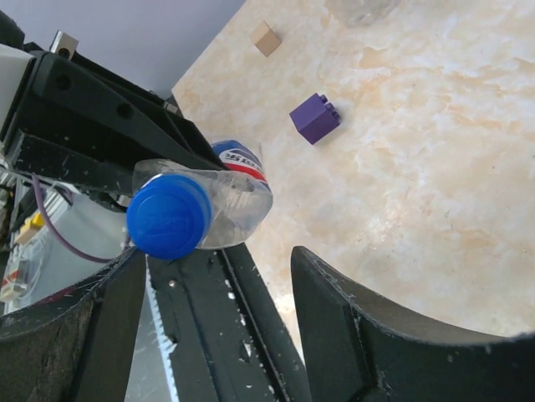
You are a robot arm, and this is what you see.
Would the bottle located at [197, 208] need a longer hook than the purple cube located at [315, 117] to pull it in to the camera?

no

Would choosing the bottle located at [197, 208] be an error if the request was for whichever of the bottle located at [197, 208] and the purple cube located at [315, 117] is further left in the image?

no

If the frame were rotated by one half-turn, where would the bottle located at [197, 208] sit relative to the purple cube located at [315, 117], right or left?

right

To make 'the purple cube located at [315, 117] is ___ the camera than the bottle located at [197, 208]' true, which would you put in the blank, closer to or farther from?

farther from

